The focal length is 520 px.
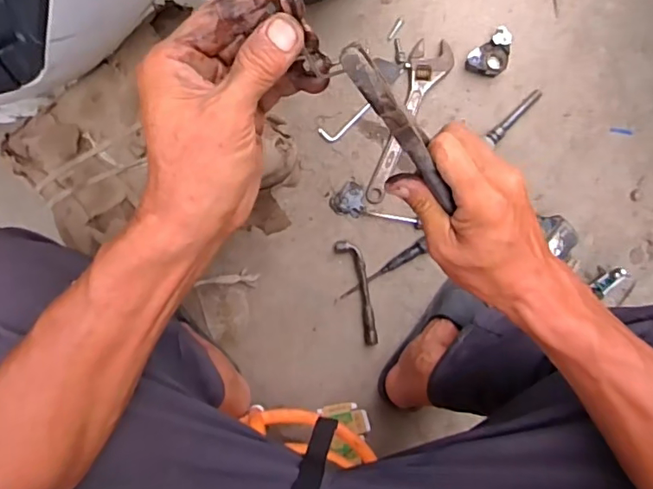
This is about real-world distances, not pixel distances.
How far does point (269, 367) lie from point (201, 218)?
59.3cm

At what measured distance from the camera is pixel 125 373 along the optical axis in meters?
0.335

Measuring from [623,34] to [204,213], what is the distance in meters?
0.935

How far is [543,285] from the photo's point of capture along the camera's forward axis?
0.357 metres

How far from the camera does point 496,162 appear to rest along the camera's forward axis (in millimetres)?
343

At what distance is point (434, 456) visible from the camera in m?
0.507

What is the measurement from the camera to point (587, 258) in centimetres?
89.1

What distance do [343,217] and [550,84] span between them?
1.420ft

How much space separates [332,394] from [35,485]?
54.6 centimetres

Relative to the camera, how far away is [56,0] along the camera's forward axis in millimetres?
358

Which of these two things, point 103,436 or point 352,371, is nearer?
point 103,436

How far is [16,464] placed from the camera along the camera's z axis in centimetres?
31.7

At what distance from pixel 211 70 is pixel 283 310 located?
58.9 cm

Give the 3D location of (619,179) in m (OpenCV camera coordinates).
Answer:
(0.519, -0.116, 0.899)

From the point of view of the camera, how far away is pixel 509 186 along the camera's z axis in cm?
33.7

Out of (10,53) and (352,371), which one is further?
(352,371)

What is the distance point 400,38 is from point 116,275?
71.6 cm

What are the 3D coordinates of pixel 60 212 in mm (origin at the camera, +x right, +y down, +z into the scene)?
(-286, -34, 575)

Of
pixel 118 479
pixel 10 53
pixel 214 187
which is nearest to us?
pixel 214 187

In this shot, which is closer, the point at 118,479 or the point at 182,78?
the point at 182,78

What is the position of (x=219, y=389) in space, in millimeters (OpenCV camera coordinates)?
(-141, 191, 694)

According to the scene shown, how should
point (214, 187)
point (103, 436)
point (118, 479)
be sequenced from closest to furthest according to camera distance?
point (214, 187) < point (103, 436) < point (118, 479)

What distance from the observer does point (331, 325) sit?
2.789ft
